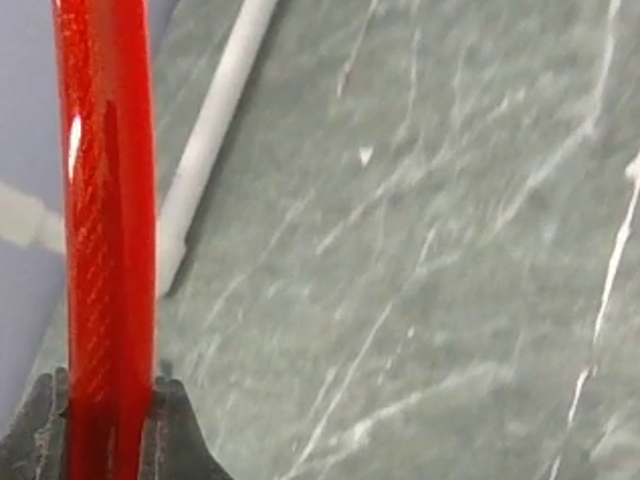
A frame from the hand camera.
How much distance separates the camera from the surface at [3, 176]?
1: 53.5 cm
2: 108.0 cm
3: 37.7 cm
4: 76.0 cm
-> 4
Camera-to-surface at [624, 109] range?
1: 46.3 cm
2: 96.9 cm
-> 1
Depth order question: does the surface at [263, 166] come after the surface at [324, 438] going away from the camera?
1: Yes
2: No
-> 1
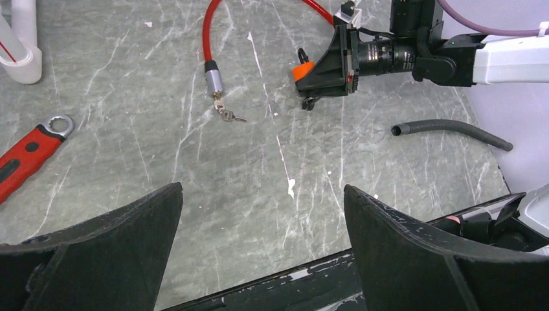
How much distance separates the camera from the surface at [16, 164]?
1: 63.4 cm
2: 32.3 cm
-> 2
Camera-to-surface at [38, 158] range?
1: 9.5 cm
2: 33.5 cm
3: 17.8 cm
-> 2
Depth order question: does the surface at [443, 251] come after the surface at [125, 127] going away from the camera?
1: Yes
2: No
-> 2
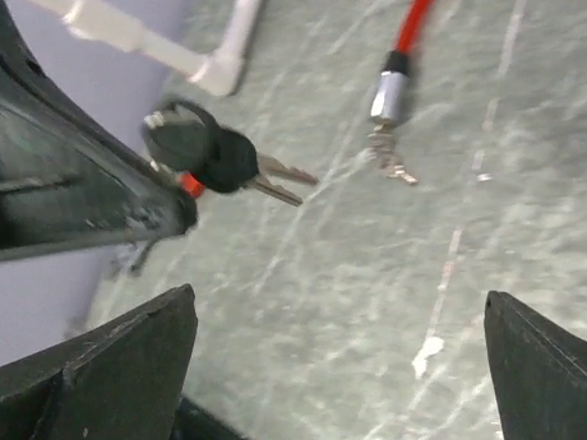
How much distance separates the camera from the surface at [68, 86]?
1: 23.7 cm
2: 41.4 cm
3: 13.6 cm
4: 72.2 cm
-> 4
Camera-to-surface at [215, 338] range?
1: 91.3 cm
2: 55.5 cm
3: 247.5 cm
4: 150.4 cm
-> 2
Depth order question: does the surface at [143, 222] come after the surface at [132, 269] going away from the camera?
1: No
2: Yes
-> 1
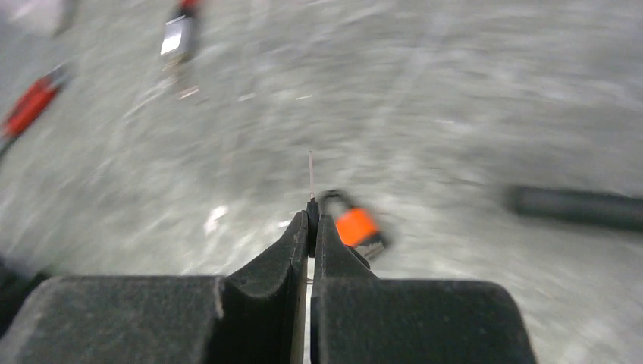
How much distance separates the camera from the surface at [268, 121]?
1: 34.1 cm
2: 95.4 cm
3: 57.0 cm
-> 1
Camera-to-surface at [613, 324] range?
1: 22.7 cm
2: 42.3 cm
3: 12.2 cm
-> 1
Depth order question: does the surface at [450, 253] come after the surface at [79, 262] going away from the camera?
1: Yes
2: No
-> 2
